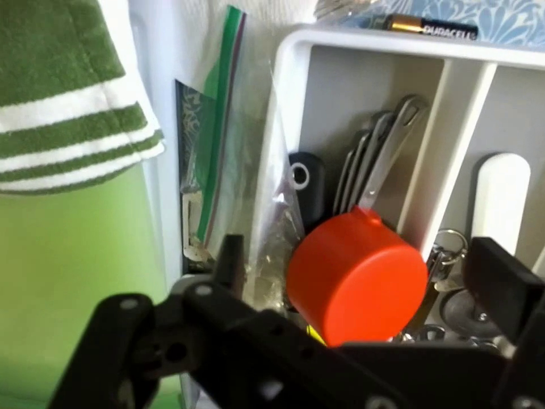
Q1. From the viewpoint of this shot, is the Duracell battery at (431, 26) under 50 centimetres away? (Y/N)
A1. Y.

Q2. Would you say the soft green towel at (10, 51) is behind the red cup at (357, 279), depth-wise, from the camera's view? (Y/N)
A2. N.

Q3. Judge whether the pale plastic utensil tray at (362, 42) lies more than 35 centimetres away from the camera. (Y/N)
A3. N.

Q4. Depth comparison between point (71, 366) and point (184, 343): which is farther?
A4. Point (184, 343).

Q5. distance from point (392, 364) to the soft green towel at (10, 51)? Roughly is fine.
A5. 19 centimetres.

